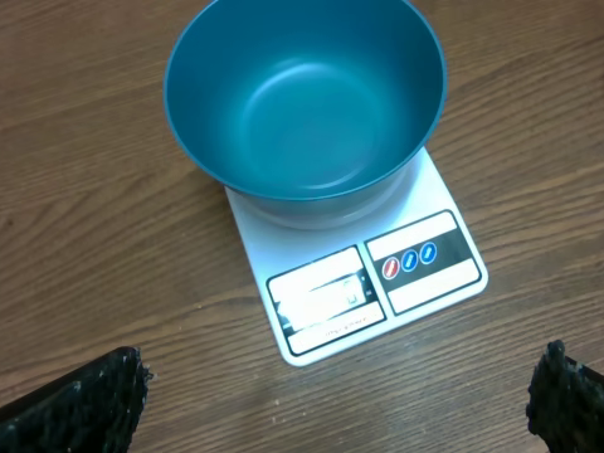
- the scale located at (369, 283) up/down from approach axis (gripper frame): Down by 9 centimetres
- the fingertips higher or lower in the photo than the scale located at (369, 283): Lower
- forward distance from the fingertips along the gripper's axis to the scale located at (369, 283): 16 centimetres
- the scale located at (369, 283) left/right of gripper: Right
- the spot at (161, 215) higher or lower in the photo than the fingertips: Higher
